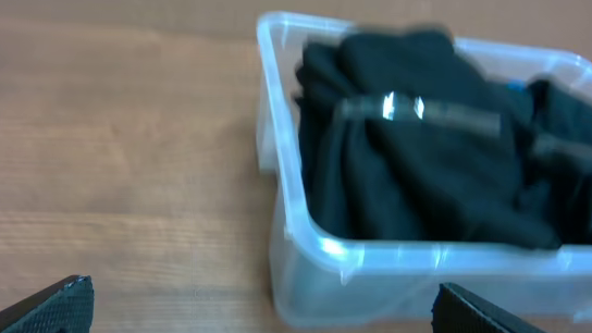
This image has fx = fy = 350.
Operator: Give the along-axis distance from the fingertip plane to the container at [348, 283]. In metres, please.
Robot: 0.087 m
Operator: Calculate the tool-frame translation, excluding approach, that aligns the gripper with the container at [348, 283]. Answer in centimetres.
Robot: 5.1 cm to the right, 7.8 cm down
